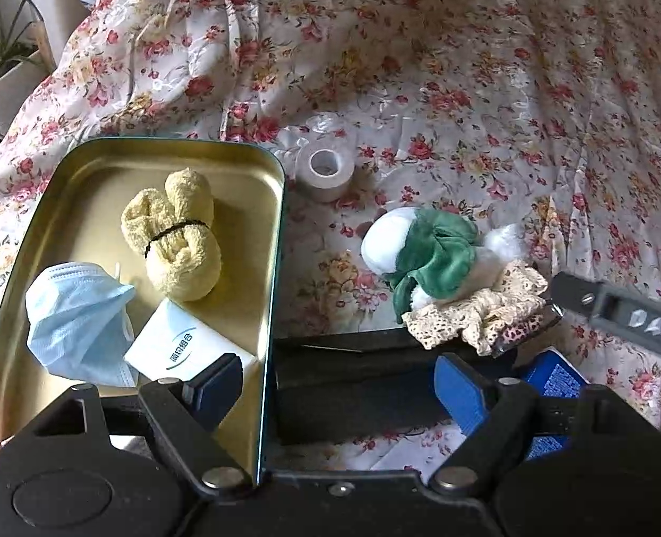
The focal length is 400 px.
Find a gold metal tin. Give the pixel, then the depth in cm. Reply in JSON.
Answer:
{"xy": [83, 171], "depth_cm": 29.9}

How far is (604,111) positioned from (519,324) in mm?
438

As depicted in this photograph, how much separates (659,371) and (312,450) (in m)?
0.323

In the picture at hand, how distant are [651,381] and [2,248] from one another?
604 millimetres

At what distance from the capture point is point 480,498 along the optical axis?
5.5 centimetres

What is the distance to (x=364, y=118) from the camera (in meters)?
0.361

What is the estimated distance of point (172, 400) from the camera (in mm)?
88

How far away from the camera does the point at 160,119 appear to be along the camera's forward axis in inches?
12.31

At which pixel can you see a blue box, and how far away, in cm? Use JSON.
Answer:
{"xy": [550, 384], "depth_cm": 23.7}

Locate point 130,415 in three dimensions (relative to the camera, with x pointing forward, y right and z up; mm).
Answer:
(88, -52, -38)

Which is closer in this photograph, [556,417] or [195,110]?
[556,417]

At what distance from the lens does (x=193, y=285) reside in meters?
0.243

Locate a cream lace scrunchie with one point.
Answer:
(476,315)

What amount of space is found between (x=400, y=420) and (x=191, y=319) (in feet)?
0.498

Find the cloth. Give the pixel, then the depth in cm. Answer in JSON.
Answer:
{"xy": [498, 82], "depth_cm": 42.1}

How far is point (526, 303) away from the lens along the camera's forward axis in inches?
9.20

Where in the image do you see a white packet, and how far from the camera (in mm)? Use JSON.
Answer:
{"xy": [184, 347], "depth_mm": 231}

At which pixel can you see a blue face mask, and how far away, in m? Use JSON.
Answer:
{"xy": [77, 320], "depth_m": 0.209}

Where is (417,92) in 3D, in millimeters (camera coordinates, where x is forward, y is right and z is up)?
(388, 92, 189)

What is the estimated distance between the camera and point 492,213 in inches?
13.30

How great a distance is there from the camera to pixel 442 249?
0.263m

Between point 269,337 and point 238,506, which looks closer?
point 238,506

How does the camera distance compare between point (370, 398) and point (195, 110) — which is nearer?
point (370, 398)
